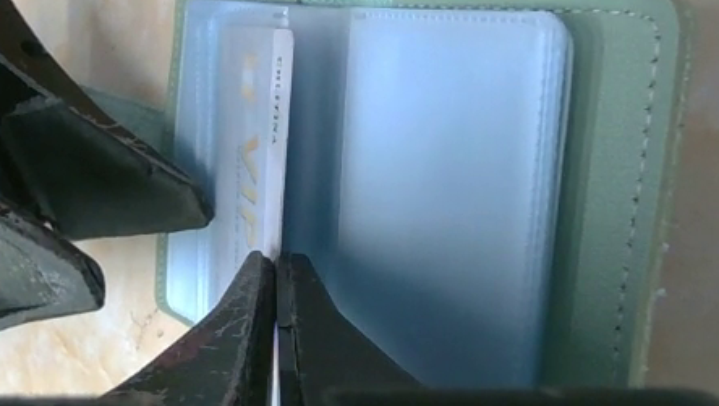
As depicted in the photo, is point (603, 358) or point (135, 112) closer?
point (603, 358)

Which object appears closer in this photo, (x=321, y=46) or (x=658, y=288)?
(x=658, y=288)

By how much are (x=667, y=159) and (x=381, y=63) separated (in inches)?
2.14

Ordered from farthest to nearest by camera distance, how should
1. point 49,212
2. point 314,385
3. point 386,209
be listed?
point 49,212, point 386,209, point 314,385

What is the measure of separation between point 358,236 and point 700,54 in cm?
6.9

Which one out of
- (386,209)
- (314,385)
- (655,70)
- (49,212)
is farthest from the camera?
(49,212)

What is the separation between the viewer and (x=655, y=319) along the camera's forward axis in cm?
12.5

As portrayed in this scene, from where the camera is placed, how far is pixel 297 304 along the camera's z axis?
0.110 m

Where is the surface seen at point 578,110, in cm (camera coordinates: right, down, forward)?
(3.7, -1.6, 12.1)

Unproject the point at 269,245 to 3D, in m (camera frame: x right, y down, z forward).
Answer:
(-0.020, 0.009, 0.154)

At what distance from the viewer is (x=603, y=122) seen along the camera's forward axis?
0.119m

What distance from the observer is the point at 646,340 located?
0.124m

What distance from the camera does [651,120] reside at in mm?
115

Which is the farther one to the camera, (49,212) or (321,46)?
(49,212)

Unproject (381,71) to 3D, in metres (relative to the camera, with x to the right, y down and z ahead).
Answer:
(0.004, -0.026, 0.139)

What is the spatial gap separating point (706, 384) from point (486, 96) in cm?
5.9

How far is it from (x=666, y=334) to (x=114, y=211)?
0.151m

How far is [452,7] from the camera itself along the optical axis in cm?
13.4

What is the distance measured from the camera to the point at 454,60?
128 mm

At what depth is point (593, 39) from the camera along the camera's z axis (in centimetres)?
11.9

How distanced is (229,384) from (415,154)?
0.222 feet

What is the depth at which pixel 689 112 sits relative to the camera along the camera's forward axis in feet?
0.387

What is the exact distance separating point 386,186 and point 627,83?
48 mm
